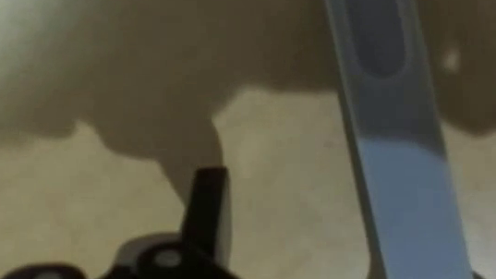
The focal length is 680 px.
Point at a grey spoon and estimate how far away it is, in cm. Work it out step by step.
Position in the image: (400, 163)
Opposite edges: (344, 119), (434, 99)
Apparent size = sqrt((434 - 344)^2 + (119 - 99)^2) = 92 px
Actual size: about 2.1 cm
Distance = focal length * actual size / apparent size = 680 * 2.1 / 92 = 15.5 cm
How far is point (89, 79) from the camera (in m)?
0.16
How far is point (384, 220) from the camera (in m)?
0.16
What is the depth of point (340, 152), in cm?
16.5
